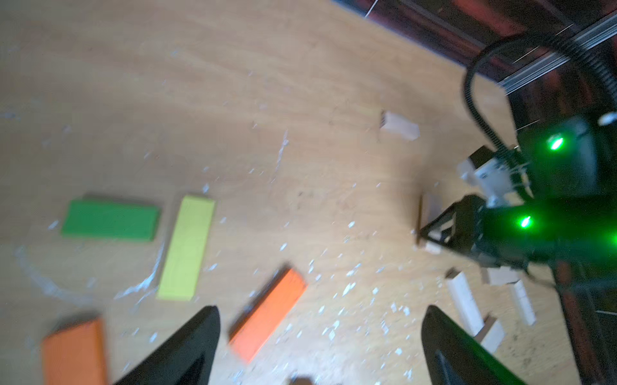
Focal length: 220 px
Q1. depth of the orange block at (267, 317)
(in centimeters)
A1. 22.6 centimeters

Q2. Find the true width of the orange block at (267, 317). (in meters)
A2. 0.031 meters

